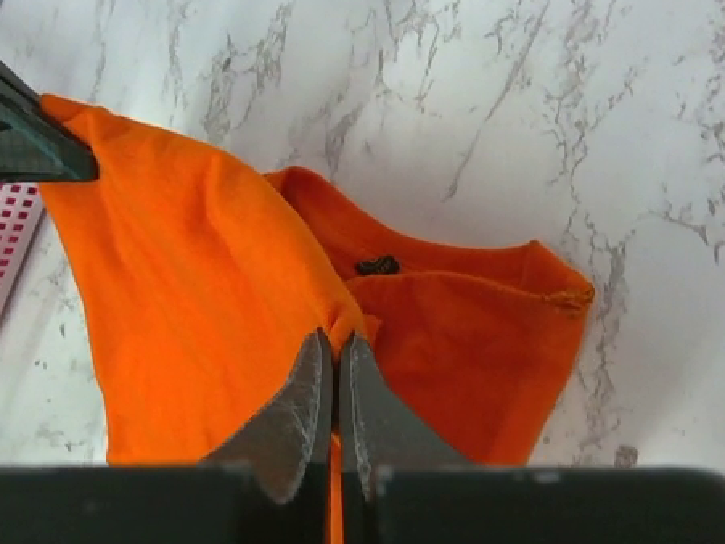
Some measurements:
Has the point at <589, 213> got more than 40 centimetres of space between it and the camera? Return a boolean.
False
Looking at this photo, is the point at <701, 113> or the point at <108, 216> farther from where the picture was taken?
My answer is the point at <108, 216>.
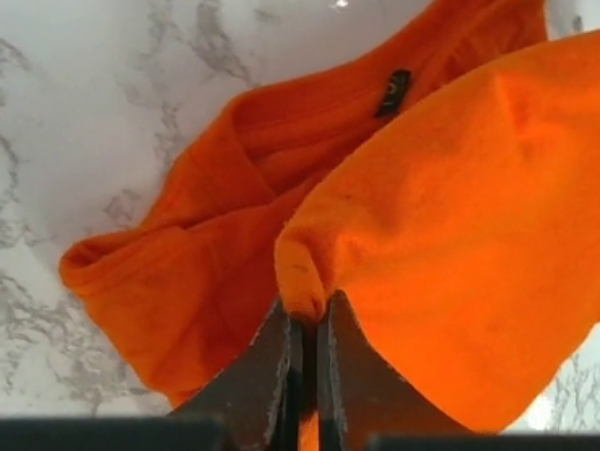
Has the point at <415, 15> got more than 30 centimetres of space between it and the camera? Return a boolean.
False
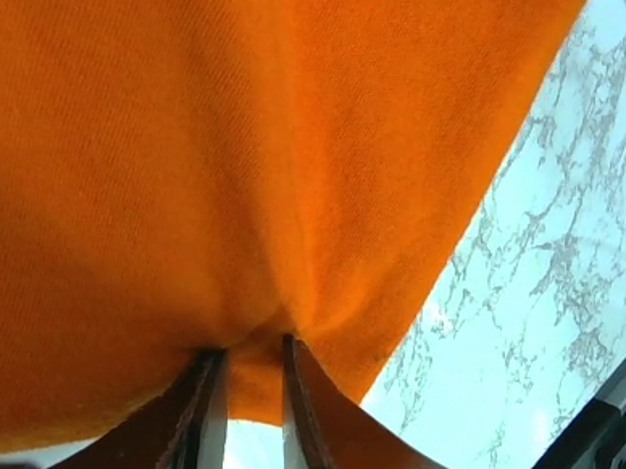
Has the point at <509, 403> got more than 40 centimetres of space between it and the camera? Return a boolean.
False
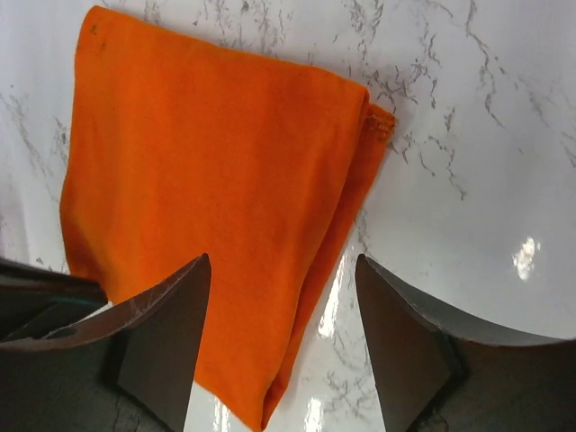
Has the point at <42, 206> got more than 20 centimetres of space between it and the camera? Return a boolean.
True
